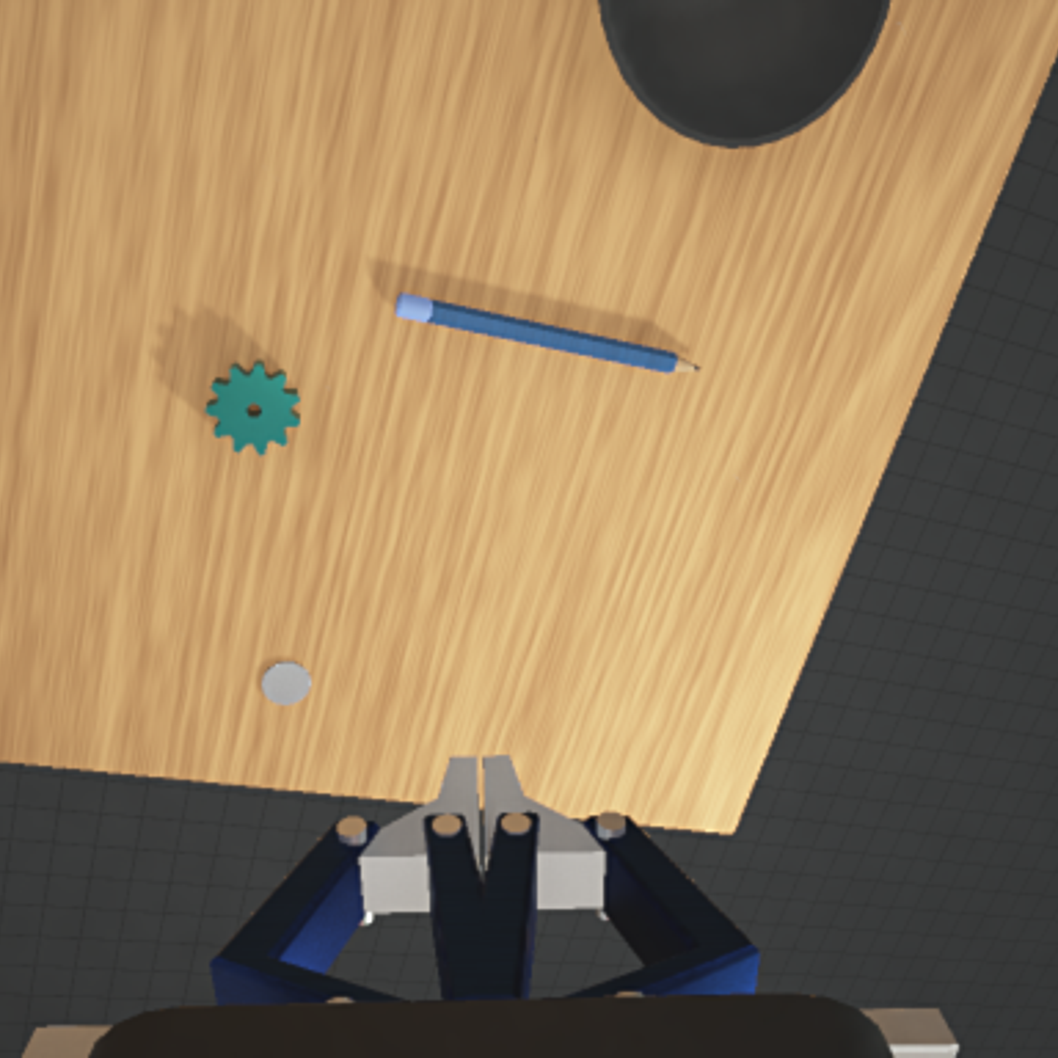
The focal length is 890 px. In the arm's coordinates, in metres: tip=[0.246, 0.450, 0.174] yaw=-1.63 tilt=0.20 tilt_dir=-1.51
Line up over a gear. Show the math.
Gear: pixel (249, 420)
Spot straight below the gripper: (369, 462)
Error right in the picture: about -0.044 m
Error up in the picture: about 0.023 m
Picture right, in the arm's axes = (cos(yaw), sin(yaw)) = (cos(-1.63), sin(-1.63)) = (-0.059, -0.998)
Picture up, in the arm's axes = (-sin(yaw), cos(yaw)) = (0.998, -0.059)
Move = error right * picture right + error up * picture up = -0.044 * (-0.059, -0.998) + 0.023 * (0.998, -0.059) = (0.026, 0.043) m
Goal = tip + move = (0.246, 0.450) + (0.026, 0.043) = (0.272, 0.493) m
Length of the move = sqrt(0.026^2 + 0.043^2) = 0.050 m
Lined up already (within 0.02 m)? 0.050 >= 0.02, so no
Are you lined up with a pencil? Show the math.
Pencil: pixel (538, 334)
Spot straight below the gripper: (369, 462)
Error right in the picture: about 0.069 m
Error up in the picture: about 0.049 m
Picture right, in the arm's axes = (cos(yaw), sin(yaw)) = (cos(-1.63), sin(-1.63)) = (-0.059, -0.998)
Picture up, in the arm's axes = (-sin(yaw), cos(yaw)) = (0.998, -0.059)
Move = error right * picture right + error up * picture up = 0.069 * (-0.059, -0.998) + 0.049 * (0.998, -0.059) = (0.045, -0.072) m
Goal = tip + move = (0.246, 0.450) + (0.045, -0.072) = (0.291, 0.378) m
Length of the move = sqrt(0.045^2 + (-0.072)^2) = 0.085 m
Lined up (within 0.02 m)? 0.085 >= 0.02, so no
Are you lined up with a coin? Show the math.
Coin: pixel (285, 681)
Spot straight below the gripper: (369, 462)
Error right in the picture: about -0.042 m
Error up in the picture: about -0.095 m
Picture right, in the arm's axes = (cos(yaw), sin(yaw)) = (cos(-1.63), sin(-1.63)) = (-0.059, -0.998)
Picture up, in the arm's axes = (-sin(yaw), cos(yaw)) = (0.998, -0.059)
Move = error right * picture right + error up * picture up = -0.042 * (-0.059, -0.998) + (-0.095) * (0.998, -0.059) = (-0.092, 0.048) m
Goal = tip + move = (0.246, 0.450) + (-0.092, 0.048) = (0.154, 0.498) m
Length of the move = sqrt((-0.092)^2 + 0.048^2) = 0.104 m
Lined up (within 0.02 m)? 0.104 >= 0.02, so no
